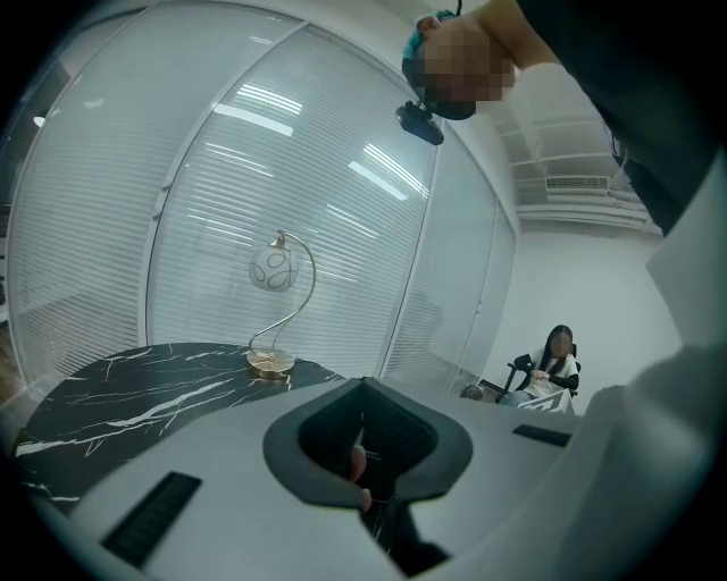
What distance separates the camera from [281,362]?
1.562ft

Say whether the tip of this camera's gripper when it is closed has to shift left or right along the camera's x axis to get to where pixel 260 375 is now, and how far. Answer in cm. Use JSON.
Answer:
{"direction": "left", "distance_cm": 30.3}

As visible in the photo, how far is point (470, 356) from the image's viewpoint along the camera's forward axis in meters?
1.56

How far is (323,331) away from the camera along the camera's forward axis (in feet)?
2.35

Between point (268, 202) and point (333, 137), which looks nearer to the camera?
point (268, 202)

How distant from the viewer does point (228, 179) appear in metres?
0.43

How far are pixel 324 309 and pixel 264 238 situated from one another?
357 millimetres

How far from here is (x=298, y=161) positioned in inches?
20.96

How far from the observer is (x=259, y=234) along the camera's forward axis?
52.3 centimetres

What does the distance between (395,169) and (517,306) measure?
230.6cm

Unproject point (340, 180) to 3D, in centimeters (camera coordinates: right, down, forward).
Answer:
(-10.1, -45.2, 63.1)

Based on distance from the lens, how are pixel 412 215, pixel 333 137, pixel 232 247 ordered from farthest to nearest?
pixel 412 215
pixel 333 137
pixel 232 247

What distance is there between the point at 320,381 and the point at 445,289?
37.57 inches

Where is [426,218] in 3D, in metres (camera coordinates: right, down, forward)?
(0.347, -0.406, 0.890)

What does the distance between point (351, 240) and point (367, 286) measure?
8.81 inches

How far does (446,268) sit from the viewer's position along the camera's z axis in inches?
41.73

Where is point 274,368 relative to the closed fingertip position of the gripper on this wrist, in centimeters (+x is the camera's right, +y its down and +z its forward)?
(-27.2, 17.4, 33.2)

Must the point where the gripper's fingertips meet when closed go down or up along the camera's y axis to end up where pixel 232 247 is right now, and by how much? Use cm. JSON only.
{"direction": "up", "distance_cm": 19.7}

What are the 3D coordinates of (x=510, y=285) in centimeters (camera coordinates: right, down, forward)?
(199.2, -7.0, 192.8)

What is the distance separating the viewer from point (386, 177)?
73.5 centimetres

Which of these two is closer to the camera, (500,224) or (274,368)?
(274,368)

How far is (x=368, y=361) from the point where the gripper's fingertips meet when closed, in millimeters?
839

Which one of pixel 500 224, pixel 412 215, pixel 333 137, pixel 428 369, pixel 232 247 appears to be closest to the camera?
pixel 232 247

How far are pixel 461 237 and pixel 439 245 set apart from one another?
0.952ft

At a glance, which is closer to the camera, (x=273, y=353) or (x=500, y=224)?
(x=273, y=353)

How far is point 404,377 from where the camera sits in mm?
1032

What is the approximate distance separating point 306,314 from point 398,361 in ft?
2.04
